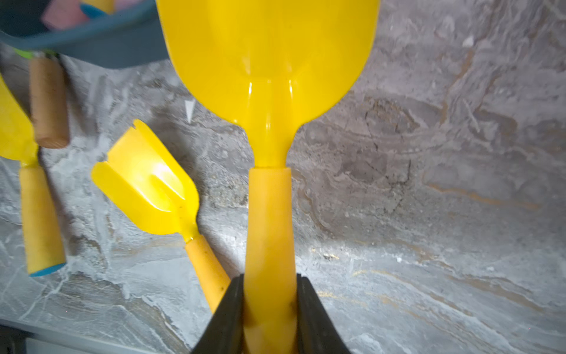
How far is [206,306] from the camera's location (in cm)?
18.6

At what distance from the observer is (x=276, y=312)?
6.4cm

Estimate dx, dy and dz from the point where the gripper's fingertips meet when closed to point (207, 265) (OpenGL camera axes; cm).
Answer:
(-5.3, -1.9, -6.8)

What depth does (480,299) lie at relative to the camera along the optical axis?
0.454 ft

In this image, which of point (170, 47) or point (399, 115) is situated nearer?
point (170, 47)

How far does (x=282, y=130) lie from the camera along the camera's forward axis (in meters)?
0.080

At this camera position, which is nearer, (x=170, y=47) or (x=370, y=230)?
(x=170, y=47)

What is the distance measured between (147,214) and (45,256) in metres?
0.107

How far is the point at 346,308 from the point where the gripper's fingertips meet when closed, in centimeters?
10.0

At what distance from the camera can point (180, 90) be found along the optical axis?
17.7cm

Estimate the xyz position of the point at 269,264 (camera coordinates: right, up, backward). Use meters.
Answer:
(-0.001, -0.029, -0.068)

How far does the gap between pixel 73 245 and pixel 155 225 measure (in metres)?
0.117

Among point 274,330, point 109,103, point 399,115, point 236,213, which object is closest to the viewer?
point 274,330

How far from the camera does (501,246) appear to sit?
13.4 centimetres

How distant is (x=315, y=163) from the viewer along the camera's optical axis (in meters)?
0.156

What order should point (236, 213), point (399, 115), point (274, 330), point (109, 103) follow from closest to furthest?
point (274, 330) < point (399, 115) < point (236, 213) < point (109, 103)

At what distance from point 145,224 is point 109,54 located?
0.433 feet

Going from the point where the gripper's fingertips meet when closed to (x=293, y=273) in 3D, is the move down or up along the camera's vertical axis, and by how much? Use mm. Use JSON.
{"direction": "up", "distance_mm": 18}

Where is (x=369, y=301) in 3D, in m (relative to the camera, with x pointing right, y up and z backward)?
(0.077, -0.093, -0.154)

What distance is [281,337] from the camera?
0.060 metres

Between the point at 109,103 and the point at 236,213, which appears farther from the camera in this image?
the point at 109,103

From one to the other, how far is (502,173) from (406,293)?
100mm

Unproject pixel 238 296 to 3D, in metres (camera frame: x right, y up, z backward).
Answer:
(-0.011, -0.037, -0.064)

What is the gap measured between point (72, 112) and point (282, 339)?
0.274 meters

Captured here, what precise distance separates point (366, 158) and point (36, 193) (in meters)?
0.313

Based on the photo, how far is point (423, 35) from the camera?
13.5cm

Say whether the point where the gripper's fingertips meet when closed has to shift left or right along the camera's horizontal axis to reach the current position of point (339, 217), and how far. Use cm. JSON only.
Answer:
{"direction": "right", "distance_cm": 5.2}
